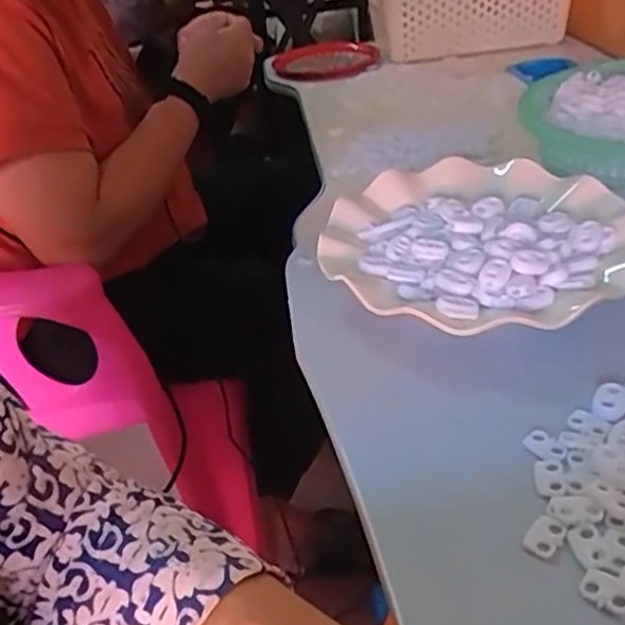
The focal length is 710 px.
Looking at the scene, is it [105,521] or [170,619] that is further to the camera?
[105,521]

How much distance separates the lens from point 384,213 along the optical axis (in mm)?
473

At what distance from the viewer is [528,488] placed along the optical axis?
0.989 feet

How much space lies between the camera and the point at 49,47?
2.269 feet

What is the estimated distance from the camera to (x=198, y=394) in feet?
2.767

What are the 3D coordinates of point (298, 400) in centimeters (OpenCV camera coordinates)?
(-2.2, 13.7, 110.8)

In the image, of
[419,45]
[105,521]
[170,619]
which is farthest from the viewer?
[419,45]

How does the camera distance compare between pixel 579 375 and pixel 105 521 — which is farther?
pixel 579 375

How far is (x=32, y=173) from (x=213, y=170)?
1.571 feet

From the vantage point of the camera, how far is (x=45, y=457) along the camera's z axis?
0.935ft

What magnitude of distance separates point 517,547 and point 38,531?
0.188m

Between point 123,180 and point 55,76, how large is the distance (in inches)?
5.48

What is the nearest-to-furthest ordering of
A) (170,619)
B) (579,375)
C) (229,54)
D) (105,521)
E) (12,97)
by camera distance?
(170,619) < (105,521) < (579,375) < (12,97) < (229,54)

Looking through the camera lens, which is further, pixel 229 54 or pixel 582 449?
pixel 229 54

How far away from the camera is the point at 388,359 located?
1.217 feet

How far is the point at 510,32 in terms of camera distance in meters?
1.139

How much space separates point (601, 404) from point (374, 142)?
51.1cm

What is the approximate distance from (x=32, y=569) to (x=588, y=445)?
23.8 cm

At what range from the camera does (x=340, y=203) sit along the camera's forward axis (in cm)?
46.6

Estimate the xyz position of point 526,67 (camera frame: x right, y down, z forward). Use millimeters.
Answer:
(299, -342, 989)

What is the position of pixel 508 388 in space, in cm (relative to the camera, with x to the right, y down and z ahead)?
(9.4, 3.7, 34.2)

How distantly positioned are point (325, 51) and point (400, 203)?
0.834m

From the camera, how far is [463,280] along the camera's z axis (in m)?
0.390
